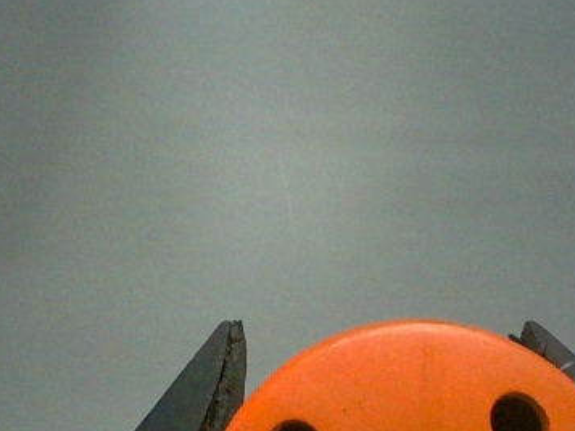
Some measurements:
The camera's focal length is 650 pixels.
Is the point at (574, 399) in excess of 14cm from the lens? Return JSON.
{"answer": false}
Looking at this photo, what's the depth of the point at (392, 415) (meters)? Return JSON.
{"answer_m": 0.065}
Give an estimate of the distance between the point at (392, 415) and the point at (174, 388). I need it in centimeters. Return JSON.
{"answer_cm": 2.4}
